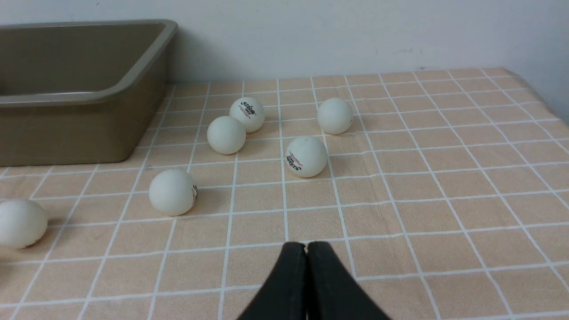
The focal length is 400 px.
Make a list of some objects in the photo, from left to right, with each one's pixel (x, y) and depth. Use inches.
1. white ball: [23, 222], 12.3 in
2. brown plastic bin: [82, 92], 21.9 in
3. white ball: [173, 192], 13.1 in
4. white ball: [226, 135], 15.9 in
5. white ball: [248, 111], 17.0 in
6. white ball: [306, 156], 14.4 in
7. white ball: [335, 116], 16.8 in

